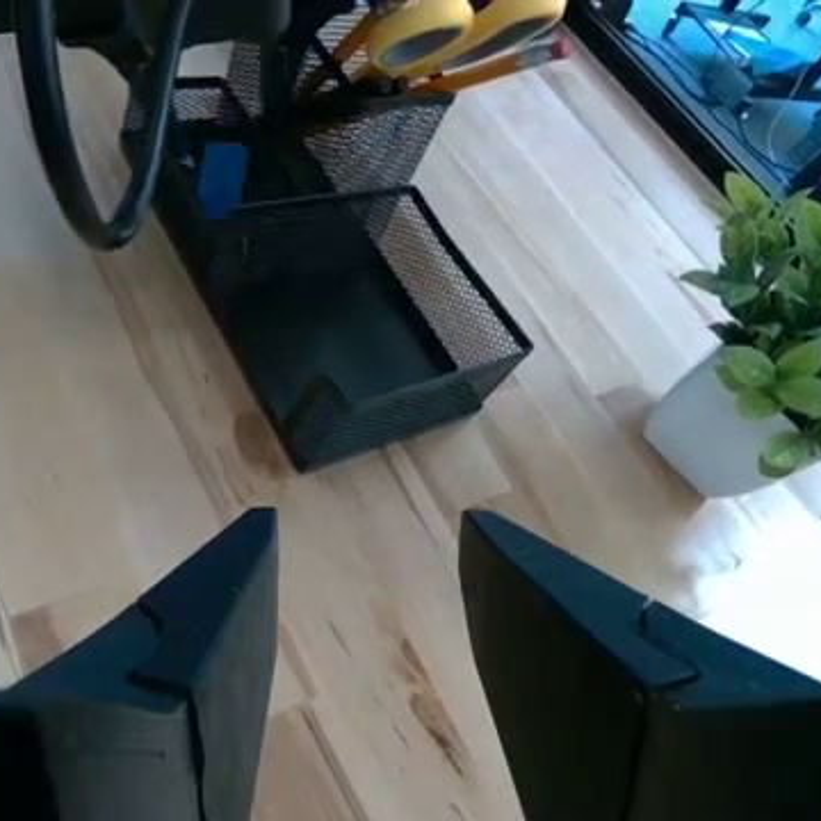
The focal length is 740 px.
If I nudge the blue eraser horizontally to decrease its separation from the gripper, does it move right or left?
Answer: right
If you faced the camera, which of your ears, right or left, would be nearer to the blue eraser?
Answer: right
